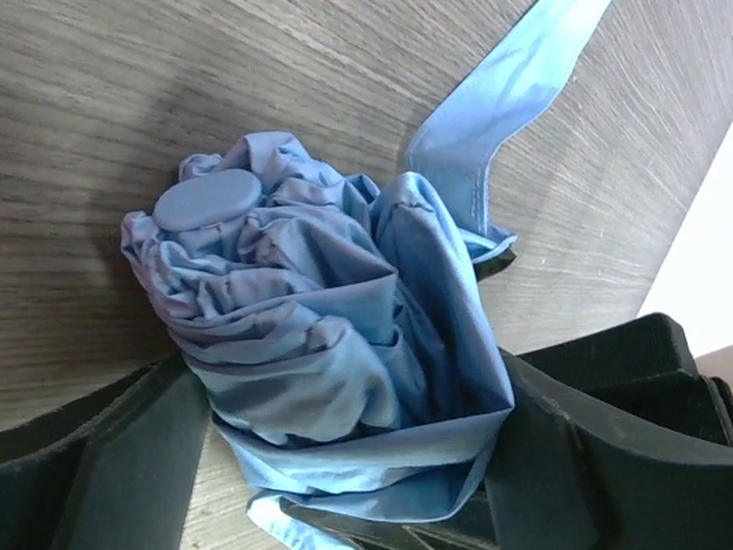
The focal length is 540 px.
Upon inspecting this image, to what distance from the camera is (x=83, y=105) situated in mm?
103

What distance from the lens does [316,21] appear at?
13.6 cm

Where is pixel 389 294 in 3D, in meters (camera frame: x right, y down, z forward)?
(0.005, 0.004, 0.107)

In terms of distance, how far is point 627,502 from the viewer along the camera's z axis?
2.61 inches

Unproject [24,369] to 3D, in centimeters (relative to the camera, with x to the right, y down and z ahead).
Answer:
(-7.5, 2.1, 11.4)

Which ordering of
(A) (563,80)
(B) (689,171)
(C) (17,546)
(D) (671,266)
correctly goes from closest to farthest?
(C) (17,546) < (A) (563,80) < (B) (689,171) < (D) (671,266)

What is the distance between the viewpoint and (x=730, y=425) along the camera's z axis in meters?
0.159

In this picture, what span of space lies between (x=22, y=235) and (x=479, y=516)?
132 mm

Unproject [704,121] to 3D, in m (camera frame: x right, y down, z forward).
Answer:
(0.301, -0.136, 0.489)

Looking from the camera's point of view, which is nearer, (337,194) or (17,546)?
(17,546)

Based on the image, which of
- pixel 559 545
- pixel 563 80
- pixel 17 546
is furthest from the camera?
pixel 563 80

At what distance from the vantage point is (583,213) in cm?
34.6

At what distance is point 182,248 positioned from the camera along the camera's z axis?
0.104 m

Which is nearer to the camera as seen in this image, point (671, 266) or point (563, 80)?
point (563, 80)

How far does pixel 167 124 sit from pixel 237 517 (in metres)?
0.147

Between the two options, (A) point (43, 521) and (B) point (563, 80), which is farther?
(B) point (563, 80)

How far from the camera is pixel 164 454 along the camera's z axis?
113 mm

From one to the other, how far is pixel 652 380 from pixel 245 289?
127mm

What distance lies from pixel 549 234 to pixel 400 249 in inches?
8.77

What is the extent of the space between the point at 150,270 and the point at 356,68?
0.086 meters

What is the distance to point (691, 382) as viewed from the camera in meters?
0.163

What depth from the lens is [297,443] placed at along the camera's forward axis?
11.9cm

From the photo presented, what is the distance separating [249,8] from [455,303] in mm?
80
